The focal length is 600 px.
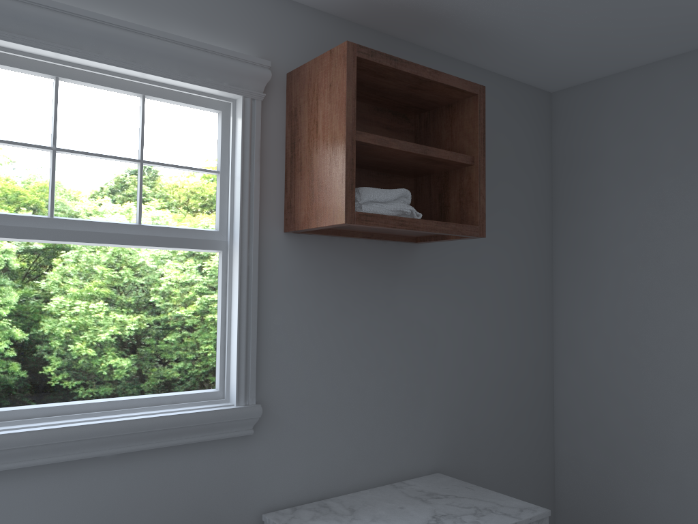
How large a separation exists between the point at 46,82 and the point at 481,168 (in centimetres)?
1417

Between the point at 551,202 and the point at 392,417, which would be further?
the point at 551,202

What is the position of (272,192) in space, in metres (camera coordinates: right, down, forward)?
(-0.27, -0.24, 2.09)

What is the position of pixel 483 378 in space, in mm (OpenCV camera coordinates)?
(605, 522, 2717)

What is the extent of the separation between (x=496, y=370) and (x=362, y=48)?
1.59 metres

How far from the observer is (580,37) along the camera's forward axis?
2.45m

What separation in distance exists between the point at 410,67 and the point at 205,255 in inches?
500

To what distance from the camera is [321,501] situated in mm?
2133

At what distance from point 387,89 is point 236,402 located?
1.21 m

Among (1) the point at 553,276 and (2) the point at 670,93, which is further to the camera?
(1) the point at 553,276

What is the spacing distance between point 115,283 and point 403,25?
1232cm

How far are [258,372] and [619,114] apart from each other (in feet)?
6.71

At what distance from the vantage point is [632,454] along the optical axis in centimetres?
270

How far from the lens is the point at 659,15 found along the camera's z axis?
2257 millimetres

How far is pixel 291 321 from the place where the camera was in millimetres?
2119

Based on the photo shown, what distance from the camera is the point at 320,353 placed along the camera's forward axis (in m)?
2.19

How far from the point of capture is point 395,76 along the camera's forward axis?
2.05m

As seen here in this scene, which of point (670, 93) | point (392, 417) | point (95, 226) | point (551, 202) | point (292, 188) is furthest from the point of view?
point (551, 202)

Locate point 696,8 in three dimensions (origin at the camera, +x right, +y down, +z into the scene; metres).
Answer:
(1.27, -0.92, 2.20)

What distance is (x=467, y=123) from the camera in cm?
226

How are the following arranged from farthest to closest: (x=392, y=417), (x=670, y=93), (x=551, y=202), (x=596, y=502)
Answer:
(x=551, y=202) > (x=596, y=502) > (x=670, y=93) > (x=392, y=417)

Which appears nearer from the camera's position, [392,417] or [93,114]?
[392,417]

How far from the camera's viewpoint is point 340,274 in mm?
2255
